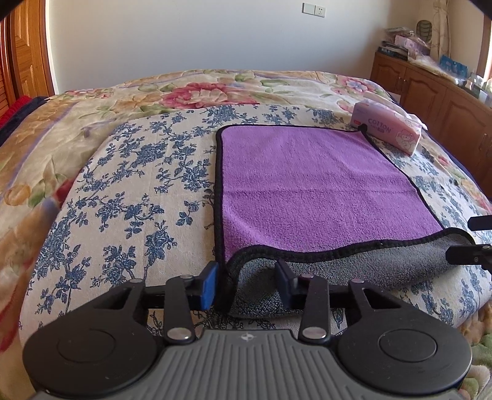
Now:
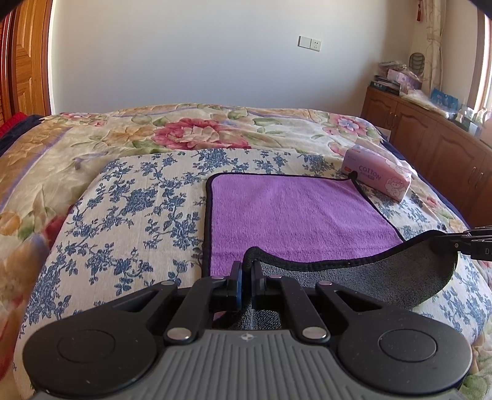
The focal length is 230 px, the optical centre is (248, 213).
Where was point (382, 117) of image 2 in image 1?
[391, 83]
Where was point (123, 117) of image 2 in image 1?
[130, 87]
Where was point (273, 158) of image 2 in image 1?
[282, 111]
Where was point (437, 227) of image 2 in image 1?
[449, 181]
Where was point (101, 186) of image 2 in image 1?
[110, 146]
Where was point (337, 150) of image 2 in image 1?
[346, 107]
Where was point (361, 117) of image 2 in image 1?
[370, 80]
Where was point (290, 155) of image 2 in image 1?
[299, 109]
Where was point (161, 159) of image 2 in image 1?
[170, 117]
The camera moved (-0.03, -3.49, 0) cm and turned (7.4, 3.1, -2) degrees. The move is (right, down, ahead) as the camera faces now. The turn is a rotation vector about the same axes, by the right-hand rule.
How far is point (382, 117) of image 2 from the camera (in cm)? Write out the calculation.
Same point in image 1: (391, 83)
Lens distortion: too large to triangulate
Depth by eye ≈ 142.1 cm
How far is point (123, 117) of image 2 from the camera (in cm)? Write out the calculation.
Same point in image 1: (130, 87)
Lens distortion: too large to triangulate
Depth by eye ≈ 68.0 cm
